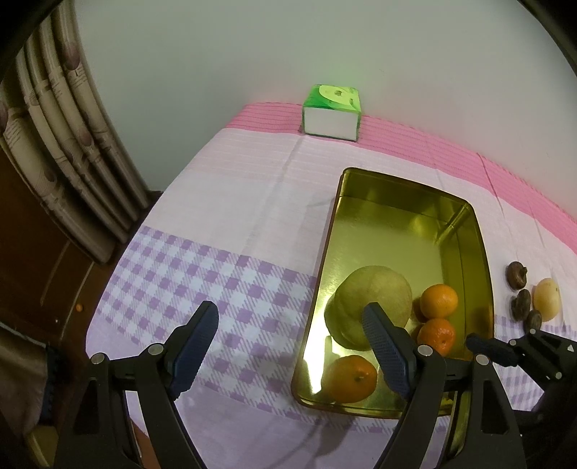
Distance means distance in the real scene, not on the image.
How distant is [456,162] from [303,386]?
1.461 ft

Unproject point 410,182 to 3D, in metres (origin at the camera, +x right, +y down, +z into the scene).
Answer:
(0.137, -0.069, 0.216)

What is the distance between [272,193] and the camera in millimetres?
269

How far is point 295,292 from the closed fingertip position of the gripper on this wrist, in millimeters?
73

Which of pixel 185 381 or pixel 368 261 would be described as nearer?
pixel 185 381

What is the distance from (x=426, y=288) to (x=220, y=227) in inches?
8.93

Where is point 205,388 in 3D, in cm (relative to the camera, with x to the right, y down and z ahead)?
(-7.4, 12.7, 15.5)

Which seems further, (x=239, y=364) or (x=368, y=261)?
(x=368, y=261)

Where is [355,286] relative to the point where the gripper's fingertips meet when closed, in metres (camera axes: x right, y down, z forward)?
(0.047, -0.004, 0.020)

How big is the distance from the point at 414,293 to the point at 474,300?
73mm

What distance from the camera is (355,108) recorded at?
11.49 inches

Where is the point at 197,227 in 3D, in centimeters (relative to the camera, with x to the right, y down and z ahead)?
(-10.8, -2.0, 24.5)

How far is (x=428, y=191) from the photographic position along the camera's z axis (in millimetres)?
214

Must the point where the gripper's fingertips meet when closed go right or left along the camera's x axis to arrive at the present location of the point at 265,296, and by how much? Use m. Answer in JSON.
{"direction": "left", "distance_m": 0.022}

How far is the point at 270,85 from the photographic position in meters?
0.40

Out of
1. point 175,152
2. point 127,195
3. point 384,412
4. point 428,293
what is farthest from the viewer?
point 127,195

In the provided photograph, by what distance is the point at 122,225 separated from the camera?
2.601 feet

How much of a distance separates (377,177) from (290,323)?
176 millimetres

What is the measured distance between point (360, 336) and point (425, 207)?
7.22 inches

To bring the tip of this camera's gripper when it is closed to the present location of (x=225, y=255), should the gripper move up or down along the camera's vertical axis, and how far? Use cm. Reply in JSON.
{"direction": "up", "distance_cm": 2.3}

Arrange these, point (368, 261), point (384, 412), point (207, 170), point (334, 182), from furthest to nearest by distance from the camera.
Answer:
point (207, 170)
point (334, 182)
point (368, 261)
point (384, 412)

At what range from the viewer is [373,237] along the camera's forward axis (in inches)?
9.07

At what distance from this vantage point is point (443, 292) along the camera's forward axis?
16.3 centimetres

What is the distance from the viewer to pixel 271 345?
0.581 feet

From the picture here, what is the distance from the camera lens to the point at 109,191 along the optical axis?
2.232 feet

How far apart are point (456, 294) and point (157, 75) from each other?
765 millimetres
